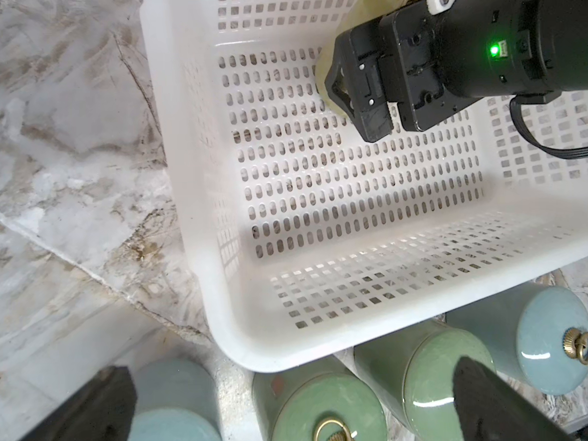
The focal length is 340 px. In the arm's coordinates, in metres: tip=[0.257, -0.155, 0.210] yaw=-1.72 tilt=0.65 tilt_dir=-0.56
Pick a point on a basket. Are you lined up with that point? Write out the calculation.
Basket: pixel (344, 237)
Going straight down, the gripper lands at: (242, 303)
Offset right in the picture ≈ 0.106 m
Offset up in the picture ≈ 0.034 m
Picture right, in the arm's axes = (cos(yaw), sin(yaw)) = (cos(-1.72), sin(-1.72)) = (-0.149, -0.989)
Picture up, in the arm's axes = (-sin(yaw), cos(yaw)) = (0.989, -0.149)
Move = offset right × picture right + offset up × picture up = 0.106 × (-0.149, -0.989) + 0.034 × (0.989, -0.149) = (0.018, -0.110) m
Target = tip + move = (0.257, -0.155) + (0.018, -0.110) = (0.275, -0.265) m
Distance to move = √(0.018² + (-0.110)²) = 0.111 m
Lined up (within 0.02 m)? 0.111 ≥ 0.02, so no
